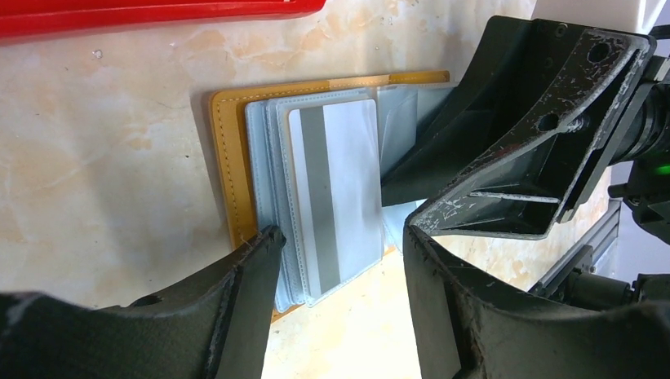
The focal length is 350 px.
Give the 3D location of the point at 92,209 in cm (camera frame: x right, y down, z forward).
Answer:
(-7.8, 0.6, 11.4)

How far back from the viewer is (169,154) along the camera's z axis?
0.416ft

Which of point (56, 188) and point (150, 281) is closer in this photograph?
point (56, 188)

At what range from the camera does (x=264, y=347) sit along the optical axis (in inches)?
4.65

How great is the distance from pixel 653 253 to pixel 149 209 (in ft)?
2.81

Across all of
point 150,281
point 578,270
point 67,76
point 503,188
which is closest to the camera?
point 67,76

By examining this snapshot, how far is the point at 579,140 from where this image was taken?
0.16 meters

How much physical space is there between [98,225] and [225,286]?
61 millimetres

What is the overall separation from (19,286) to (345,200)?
0.12 metres

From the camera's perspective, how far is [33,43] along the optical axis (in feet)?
0.33

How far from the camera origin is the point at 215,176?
139 mm

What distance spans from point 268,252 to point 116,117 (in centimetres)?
6.7

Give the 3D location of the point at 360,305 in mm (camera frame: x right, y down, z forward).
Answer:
(15, 68, 205)

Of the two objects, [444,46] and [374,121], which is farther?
[444,46]

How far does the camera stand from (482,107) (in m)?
0.19

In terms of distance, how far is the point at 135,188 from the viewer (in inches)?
4.76

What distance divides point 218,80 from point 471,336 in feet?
0.40

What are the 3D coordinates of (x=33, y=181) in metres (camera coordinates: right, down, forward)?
(-0.088, -0.002, 0.103)

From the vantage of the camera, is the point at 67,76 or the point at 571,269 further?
the point at 571,269

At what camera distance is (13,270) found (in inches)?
4.05

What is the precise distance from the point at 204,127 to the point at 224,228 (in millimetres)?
41

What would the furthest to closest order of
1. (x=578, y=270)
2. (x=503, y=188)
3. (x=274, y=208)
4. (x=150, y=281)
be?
(x=578, y=270), (x=503, y=188), (x=274, y=208), (x=150, y=281)

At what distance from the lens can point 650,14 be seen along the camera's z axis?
156 millimetres
